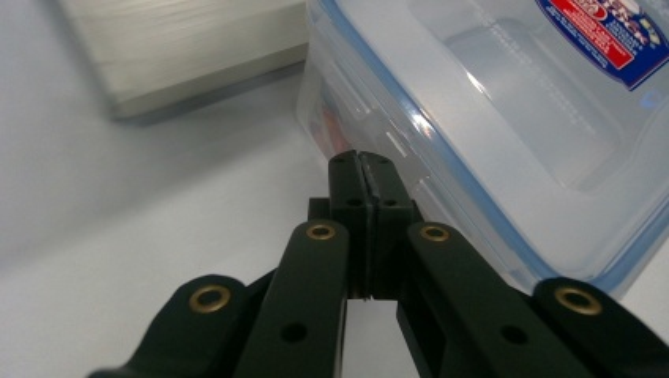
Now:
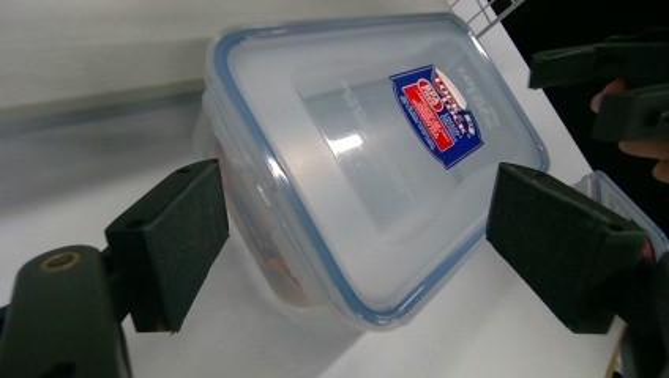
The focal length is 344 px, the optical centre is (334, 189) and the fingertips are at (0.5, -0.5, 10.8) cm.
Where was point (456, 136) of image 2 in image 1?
[635, 47]
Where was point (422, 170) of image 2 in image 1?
[597, 95]
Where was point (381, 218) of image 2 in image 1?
[551, 157]
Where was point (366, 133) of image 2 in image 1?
[513, 55]
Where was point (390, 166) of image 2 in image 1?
[552, 92]
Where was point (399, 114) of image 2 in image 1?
[551, 29]
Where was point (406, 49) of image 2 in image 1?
out of view
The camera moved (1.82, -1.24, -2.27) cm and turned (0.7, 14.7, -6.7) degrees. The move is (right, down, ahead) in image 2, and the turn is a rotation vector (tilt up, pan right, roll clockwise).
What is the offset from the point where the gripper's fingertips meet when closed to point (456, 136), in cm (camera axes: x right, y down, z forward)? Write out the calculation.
Same point in image 1: (635, 47)
Lens distortion: small
With the camera's turn undone = (635, 47) rotated by (-0.7, -14.7, 6.7) degrees = (516, 100)
Parallax in x = 516 - 456 = 60 px
Pixels from centre = 516 - 334 = 182 px
Depth = (focal length × move right - pixels from centre × move ahead) / parallax = (344 × 1.82 - 182 × (-2.27)) / 60 = (626.08 - (-413.14)) / 60 = 1039.22 / 60 = 17.3 cm
Right of the camera = (x - centre x) × depth / focal length = (456 - 334) × 17.3 / 344 = 6.1 cm
Down from the camera = (y - centre y) × depth / focal length = (136 - 189) × 17.3 / 344 = -2.7 cm
From the fingertips = (right, down, depth) - fingertips = (6.1, -2.7, 17.3) - (0.5, -0.5, 10.8) = (5.6, -2.2, 6.5) cm
Between the fingers? no
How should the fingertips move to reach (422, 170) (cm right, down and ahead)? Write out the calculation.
Same point in image 1: (597, 95)
Lens distortion: small
With the camera's turn undone = (597, 95) rotated by (-0.7, -14.7, 6.7) degrees = (485, 135)
Parallax in x = 485 - 422 = 63 px
Pixels from centre = 485 - 334 = 151 px
Depth = (focal length × move right - pixels from centre × move ahead) / parallax = (344 × 1.82 - 151 × (-2.27)) / 63 = (626.08 - (-342.77)) / 63 = 968.85 / 63 = 15.4 cm
Right of the camera = (x - centre x) × depth / focal length = (422 - 334) × 15.4 / 344 = 3.9 cm
Down from the camera = (y - centre y) × depth / focal length = (170 - 189) × 15.4 / 344 = -0.9 cm
From the fingertips = (right, down, depth) - fingertips = (3.9, -0.9, 15.4) - (0.5, -0.5, 10.8) = (3.4, -0.4, 4.6) cm
Between the fingers? no
